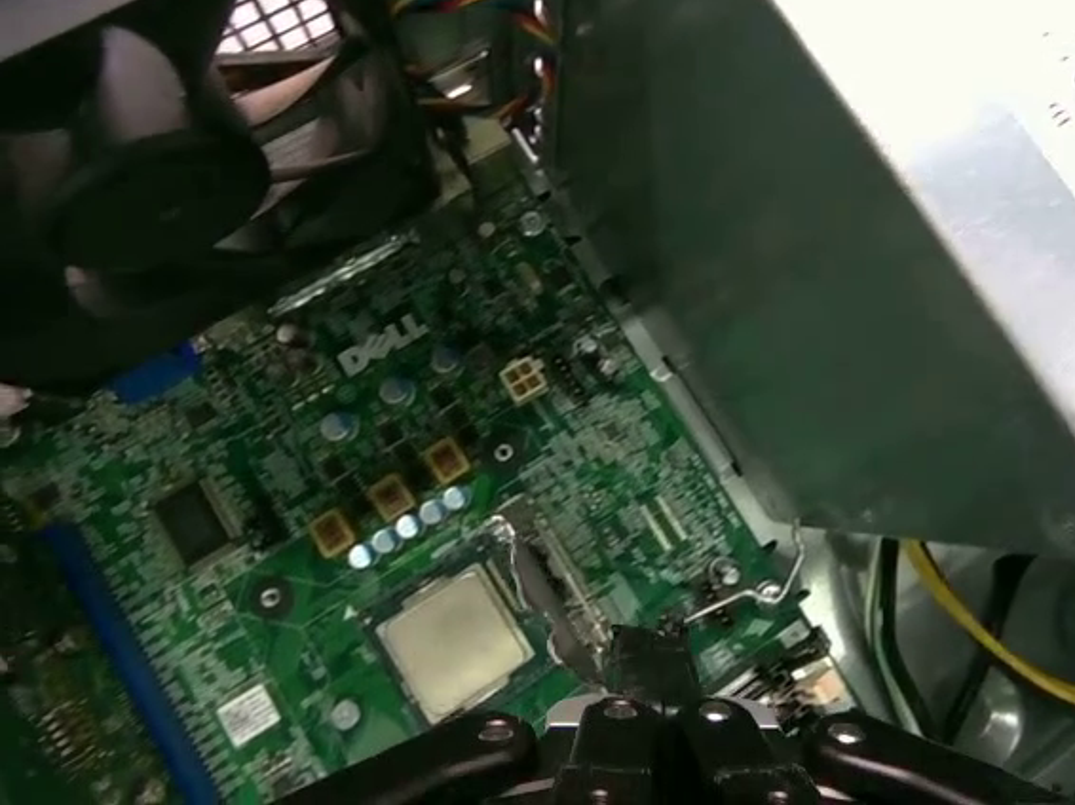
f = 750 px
What's the grasp width for the cpu?
Answer:
34 millimetres
Need to know the nearer one: the black fan or the cpu.
Answer:
The black fan
Measure the black fan located at column 173, row 145 to the large grey power supply box located at column 912, row 274, straight line.
Answer:
111 millimetres
